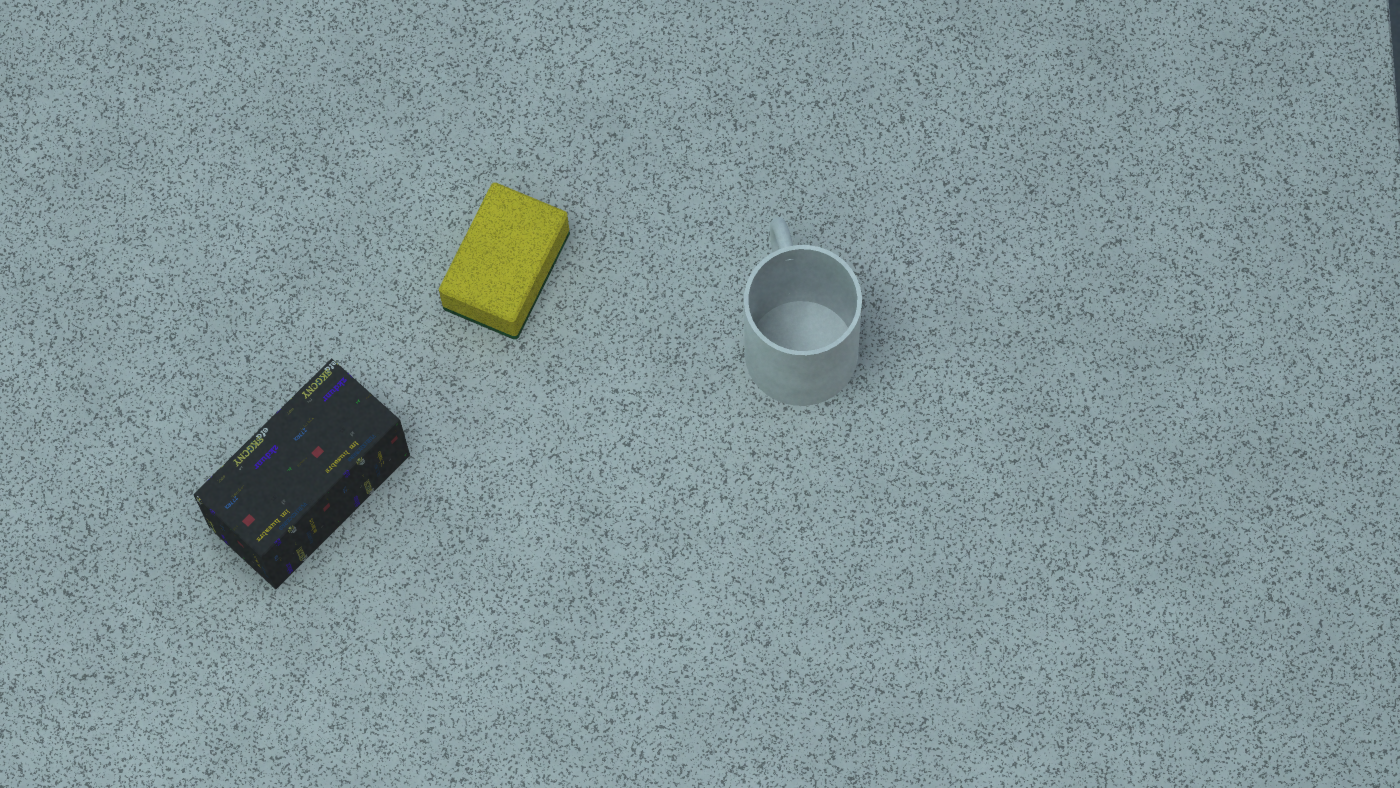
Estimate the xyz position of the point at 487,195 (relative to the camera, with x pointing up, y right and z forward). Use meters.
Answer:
(0.136, -0.145, 2.522)

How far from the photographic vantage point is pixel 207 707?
2.444 m

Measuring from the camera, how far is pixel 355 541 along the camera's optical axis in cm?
248.1

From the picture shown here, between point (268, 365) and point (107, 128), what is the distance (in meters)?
0.214

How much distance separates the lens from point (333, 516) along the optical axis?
8.068ft

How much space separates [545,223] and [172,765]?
443 millimetres

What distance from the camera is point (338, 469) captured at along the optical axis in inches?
95.17

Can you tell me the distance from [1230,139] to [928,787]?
50.9cm

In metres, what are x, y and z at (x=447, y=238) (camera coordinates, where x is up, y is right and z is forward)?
(0.108, -0.175, 2.552)

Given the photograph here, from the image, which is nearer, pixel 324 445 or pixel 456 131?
pixel 324 445

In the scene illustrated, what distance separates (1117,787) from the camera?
2.417 m

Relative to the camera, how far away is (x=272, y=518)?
2407mm

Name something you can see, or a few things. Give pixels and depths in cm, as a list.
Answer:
- sponge [504,261]: 250.6 cm
- mug [801,321]: 252.4 cm

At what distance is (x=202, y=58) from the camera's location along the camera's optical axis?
2.600 m

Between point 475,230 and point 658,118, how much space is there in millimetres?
162

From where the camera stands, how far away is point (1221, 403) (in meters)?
2.504
